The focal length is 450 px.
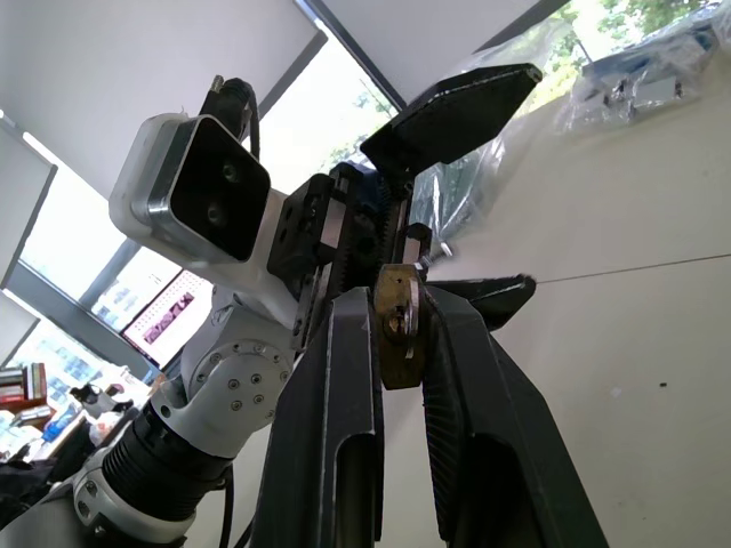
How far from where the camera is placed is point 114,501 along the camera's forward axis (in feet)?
0.710

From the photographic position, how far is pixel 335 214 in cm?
16.1

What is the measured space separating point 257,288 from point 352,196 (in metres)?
0.050

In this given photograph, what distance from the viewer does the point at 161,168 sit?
139mm

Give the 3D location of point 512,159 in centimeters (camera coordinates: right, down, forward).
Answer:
(19.5, -14.6, 57.1)

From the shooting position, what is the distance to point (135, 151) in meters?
0.147

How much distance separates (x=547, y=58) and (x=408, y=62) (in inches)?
13.20

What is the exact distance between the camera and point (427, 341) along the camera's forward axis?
8.7 cm

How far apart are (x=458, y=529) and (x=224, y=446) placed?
0.181 metres

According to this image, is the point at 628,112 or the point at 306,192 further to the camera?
the point at 628,112

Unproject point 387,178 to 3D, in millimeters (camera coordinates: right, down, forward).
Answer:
(11, -37, 175)

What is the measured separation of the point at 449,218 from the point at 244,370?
1.296 ft

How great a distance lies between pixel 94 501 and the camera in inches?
8.60

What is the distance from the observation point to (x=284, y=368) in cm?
22.8

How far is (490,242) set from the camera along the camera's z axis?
1.596 feet

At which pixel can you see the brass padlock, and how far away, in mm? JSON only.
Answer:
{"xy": [400, 330], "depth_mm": 90}

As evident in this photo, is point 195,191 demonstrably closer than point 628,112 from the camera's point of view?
Yes

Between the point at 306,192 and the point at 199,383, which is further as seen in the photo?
the point at 199,383
